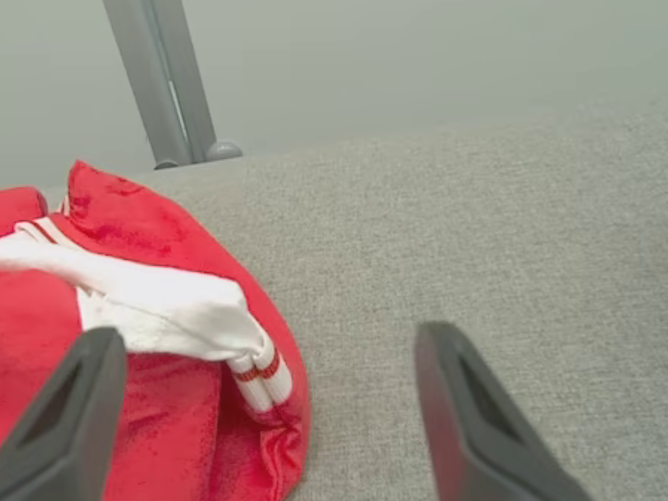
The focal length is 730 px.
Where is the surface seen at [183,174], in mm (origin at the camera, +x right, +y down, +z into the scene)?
(-93, -47, 446)

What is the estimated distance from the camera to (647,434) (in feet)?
0.74

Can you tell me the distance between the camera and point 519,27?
741 millimetres

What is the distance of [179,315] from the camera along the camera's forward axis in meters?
0.20

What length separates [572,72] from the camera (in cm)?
76.5

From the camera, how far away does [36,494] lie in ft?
0.25

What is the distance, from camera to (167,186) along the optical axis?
43.1cm

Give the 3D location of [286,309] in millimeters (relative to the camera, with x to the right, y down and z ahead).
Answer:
(-19, 24, 294)

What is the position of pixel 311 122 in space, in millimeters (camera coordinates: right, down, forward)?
(-25, -136, 792)

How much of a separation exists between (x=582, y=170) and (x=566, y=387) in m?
0.15

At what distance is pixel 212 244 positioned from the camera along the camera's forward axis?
28.5 centimetres

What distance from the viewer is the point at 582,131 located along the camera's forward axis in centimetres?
40.8

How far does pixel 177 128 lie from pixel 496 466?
74.3cm

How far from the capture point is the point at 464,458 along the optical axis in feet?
0.28

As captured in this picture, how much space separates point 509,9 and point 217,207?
459 mm

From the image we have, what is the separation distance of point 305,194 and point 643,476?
0.723 feet

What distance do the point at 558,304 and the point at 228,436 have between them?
0.435ft

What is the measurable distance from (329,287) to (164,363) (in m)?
0.11
